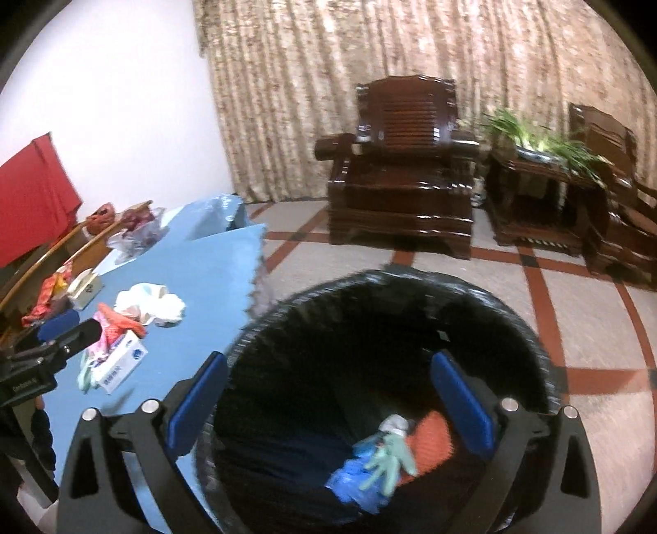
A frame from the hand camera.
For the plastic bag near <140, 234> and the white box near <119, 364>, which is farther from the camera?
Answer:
The plastic bag is further.
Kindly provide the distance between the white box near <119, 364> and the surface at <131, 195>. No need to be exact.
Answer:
The distance is about 1890 mm.
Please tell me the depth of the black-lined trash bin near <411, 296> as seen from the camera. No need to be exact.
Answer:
It's 288 mm away.
